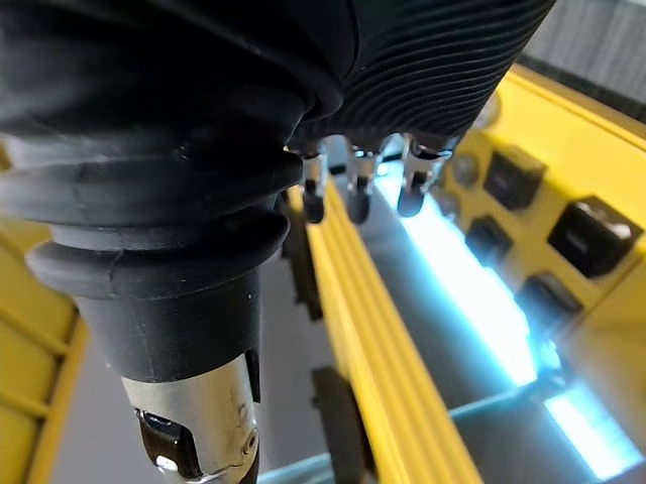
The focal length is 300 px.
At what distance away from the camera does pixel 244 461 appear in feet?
0.32

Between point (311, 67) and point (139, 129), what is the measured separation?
34 mm

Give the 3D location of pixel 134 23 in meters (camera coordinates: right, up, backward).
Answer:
(-0.024, 0.031, -0.040)

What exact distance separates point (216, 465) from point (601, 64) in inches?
35.91

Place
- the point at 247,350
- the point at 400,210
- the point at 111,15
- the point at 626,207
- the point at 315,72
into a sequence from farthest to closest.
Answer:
the point at 626,207 > the point at 400,210 > the point at 247,350 > the point at 315,72 > the point at 111,15

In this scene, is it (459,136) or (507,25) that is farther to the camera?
(459,136)

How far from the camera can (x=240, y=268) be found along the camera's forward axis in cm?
6.7

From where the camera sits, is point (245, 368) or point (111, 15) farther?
point (245, 368)

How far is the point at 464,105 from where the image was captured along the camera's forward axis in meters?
0.10

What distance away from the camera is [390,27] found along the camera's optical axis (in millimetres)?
64

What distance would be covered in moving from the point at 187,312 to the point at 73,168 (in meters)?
0.04

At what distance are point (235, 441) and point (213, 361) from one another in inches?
1.18

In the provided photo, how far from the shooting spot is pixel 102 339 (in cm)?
6.9

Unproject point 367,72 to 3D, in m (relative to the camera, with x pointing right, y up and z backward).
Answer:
(0.013, 0.046, -0.077)

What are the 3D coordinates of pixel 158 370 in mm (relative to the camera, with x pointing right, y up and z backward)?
(-39, -29, -77)

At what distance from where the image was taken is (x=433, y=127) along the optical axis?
0.345ft

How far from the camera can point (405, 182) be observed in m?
0.16

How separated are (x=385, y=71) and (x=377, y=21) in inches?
0.72

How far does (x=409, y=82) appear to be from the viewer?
0.08 metres

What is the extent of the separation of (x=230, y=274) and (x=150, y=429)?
0.174ft

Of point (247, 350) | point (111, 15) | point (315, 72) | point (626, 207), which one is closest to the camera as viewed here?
point (111, 15)

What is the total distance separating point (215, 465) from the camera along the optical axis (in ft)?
0.29
